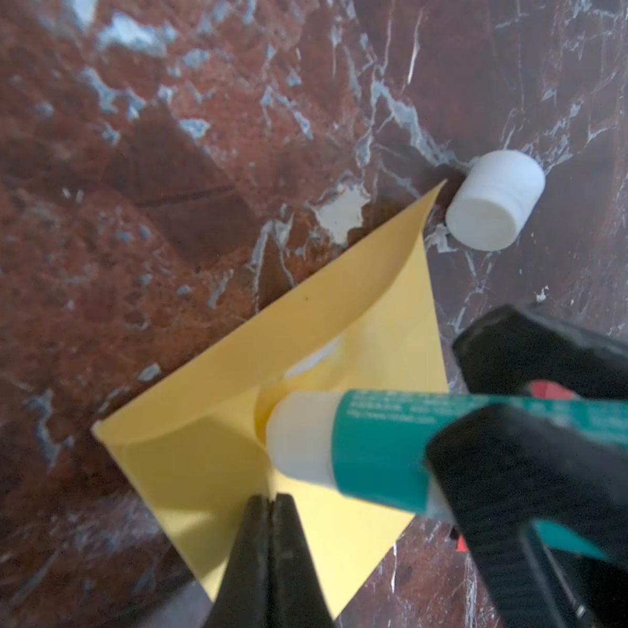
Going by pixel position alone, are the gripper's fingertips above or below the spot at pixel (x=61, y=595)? above
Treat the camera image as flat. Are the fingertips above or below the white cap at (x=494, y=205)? below
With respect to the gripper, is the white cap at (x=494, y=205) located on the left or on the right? right
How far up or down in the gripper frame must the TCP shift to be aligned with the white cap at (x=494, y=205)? 2.6 inches up
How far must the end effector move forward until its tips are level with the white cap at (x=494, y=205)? 2.1 inches
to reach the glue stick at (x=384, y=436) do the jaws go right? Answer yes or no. yes
